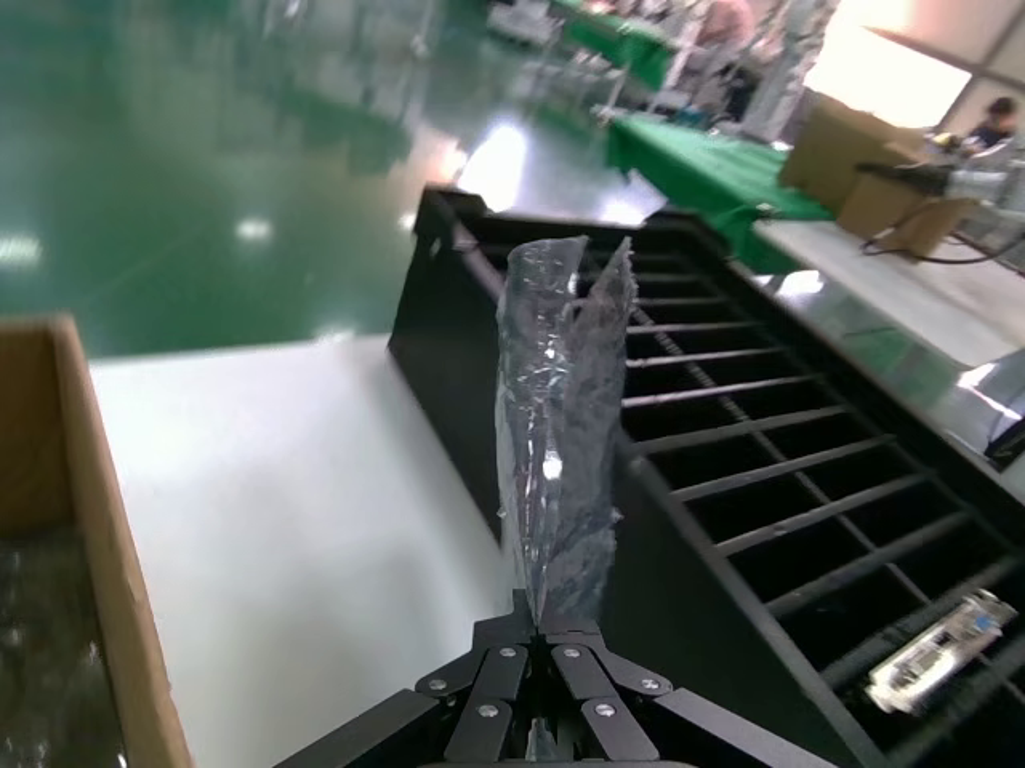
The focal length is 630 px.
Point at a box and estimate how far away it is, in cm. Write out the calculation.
Location: (876, 204)
Endpoints: (844, 204), (951, 231)
Span in the image = sqrt((951 - 844)**2 + (231 - 204)**2) = 110 px
True span ~ 27.4 cm
Distance = focal length * true span / span in the image = 630 * 27.4 / 110 = 156.9 cm
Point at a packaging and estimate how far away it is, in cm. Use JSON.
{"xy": [841, 136], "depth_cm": 167.9}
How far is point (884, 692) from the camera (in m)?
0.284
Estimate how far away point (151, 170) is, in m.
2.278
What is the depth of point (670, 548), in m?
0.318
